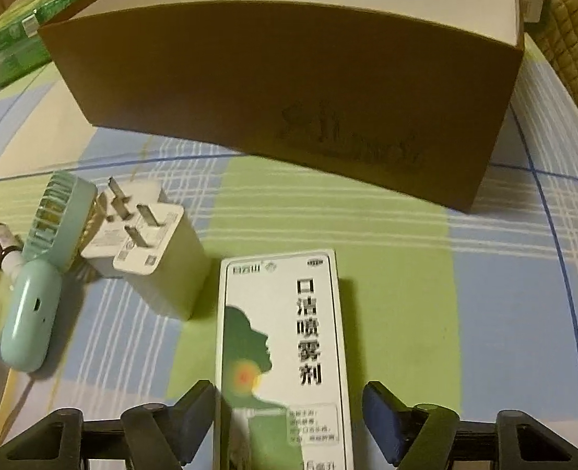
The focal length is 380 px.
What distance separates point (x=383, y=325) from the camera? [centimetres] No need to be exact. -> Estimated at 19 centimetres.
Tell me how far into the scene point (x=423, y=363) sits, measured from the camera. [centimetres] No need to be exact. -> 18 centimetres from the camera.
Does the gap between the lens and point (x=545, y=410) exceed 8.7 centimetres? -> yes
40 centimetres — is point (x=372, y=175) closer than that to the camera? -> yes
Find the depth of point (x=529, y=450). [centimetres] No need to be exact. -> Close to 7 centimetres.
